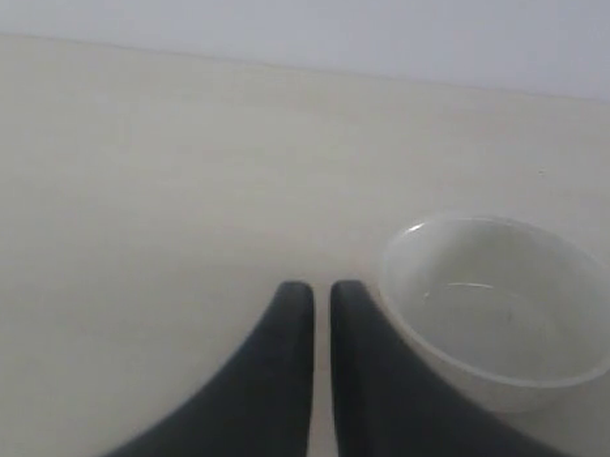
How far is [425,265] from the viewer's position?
38.9 cm

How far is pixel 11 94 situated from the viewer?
0.593m

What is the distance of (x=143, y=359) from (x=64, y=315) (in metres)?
0.059

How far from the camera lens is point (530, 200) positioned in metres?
0.497

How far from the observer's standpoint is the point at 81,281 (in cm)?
40.1

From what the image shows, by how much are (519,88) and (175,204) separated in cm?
39.8

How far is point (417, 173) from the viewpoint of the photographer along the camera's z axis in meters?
0.520

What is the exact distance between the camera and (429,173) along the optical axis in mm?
521

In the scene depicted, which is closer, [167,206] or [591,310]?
[591,310]

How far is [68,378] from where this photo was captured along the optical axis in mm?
344

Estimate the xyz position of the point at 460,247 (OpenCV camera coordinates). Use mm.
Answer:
(95, 11, 390)

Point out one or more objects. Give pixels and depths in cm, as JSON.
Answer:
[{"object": "white bowl", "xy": [504, 312], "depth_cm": 38.7}]

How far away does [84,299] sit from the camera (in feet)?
1.272

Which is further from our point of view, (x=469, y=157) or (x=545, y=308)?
(x=469, y=157)

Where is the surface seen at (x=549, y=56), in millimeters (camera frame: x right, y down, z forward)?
(249, -175, 640)

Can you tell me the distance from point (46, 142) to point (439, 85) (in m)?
0.387

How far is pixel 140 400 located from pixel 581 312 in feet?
0.792

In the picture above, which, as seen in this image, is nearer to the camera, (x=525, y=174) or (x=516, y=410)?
(x=516, y=410)
